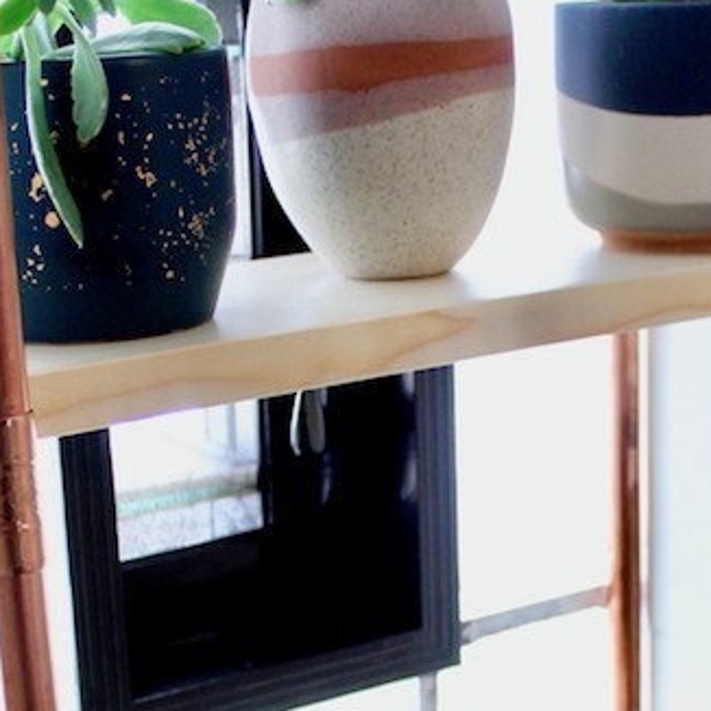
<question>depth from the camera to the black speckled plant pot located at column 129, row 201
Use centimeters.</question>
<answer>88.2 centimeters.</answer>
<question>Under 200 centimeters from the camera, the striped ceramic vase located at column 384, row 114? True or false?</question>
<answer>True.</answer>
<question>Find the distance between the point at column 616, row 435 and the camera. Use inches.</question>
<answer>48.5 inches.</answer>
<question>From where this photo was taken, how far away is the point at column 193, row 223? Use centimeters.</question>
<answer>89.3 centimeters.</answer>
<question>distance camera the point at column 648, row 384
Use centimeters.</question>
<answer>122.4 centimeters.</answer>
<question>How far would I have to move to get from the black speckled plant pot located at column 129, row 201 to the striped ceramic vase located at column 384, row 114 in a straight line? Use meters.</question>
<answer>0.108 meters.</answer>
